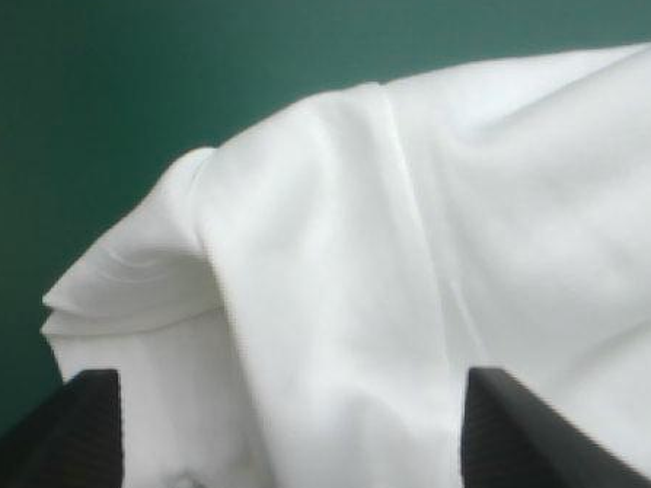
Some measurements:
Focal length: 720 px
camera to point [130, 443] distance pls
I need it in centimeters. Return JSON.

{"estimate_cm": 19.2}

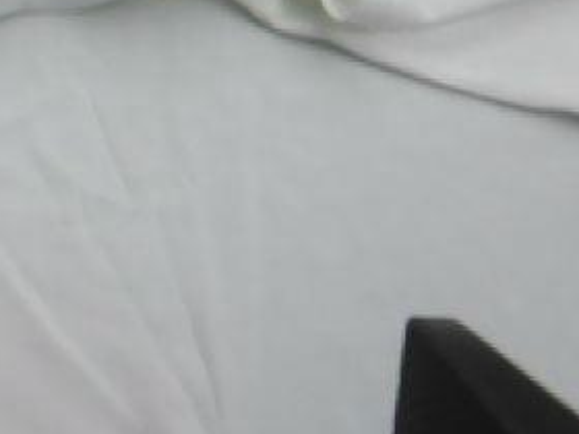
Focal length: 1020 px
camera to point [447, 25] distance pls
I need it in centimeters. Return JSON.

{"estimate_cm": 44.7}

